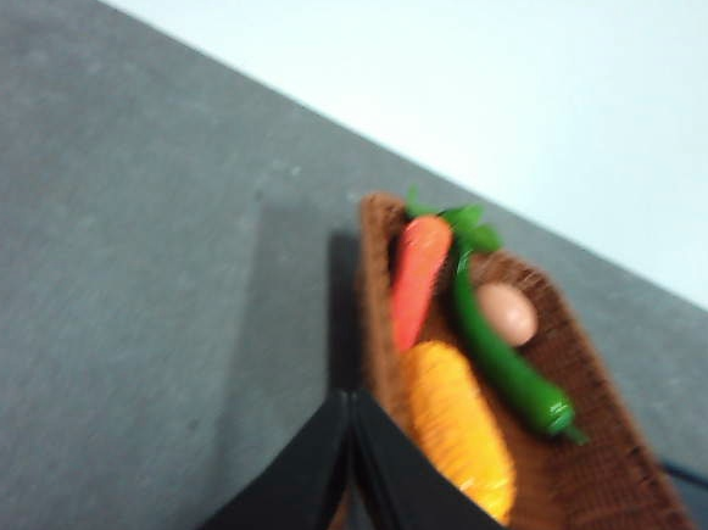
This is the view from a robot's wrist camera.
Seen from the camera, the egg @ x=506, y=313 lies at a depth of 44 cm.
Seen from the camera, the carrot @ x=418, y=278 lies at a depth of 39 cm.
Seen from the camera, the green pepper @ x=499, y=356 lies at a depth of 40 cm.
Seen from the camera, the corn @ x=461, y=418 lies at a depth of 26 cm.
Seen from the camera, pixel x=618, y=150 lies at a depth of 78 cm.
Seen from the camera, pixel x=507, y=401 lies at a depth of 39 cm.
